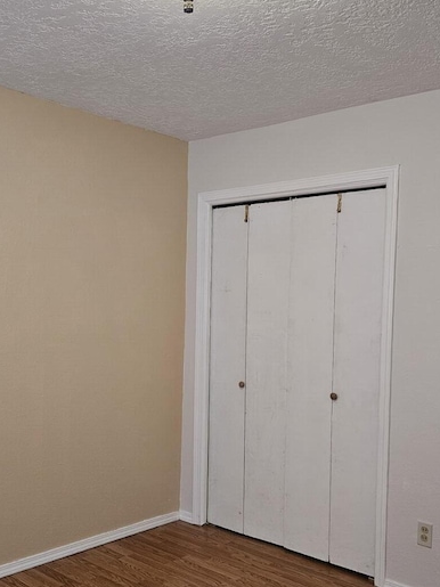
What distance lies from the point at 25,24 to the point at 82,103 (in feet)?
3.24

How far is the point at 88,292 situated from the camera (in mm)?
3735

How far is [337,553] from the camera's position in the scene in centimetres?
351

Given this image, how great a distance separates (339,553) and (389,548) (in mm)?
361

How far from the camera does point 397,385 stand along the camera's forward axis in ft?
10.8

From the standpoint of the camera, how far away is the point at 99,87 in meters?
3.29

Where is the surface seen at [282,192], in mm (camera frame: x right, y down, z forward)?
(368, -597, 3838)

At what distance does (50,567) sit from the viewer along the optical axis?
341 cm

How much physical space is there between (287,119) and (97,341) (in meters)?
1.72

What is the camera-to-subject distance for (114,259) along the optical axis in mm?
3887

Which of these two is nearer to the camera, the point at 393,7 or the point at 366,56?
the point at 393,7

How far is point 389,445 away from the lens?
3287mm

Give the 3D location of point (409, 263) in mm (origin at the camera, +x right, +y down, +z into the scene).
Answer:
(965, -146, 3273)

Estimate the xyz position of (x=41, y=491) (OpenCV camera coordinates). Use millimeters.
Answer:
(-999, 1112, 3467)

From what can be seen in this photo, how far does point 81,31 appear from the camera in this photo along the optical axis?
103 inches

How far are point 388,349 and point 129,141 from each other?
200 cm

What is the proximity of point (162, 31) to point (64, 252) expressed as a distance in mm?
1453

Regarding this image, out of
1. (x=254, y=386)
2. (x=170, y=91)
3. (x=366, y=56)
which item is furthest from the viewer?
(x=254, y=386)

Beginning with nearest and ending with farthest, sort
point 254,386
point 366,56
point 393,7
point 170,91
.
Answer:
point 393,7 < point 366,56 < point 170,91 < point 254,386

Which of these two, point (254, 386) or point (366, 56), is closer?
point (366, 56)

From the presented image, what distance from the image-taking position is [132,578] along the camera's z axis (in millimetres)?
3290

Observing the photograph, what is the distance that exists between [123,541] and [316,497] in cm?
122

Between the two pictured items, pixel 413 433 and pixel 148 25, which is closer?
pixel 148 25
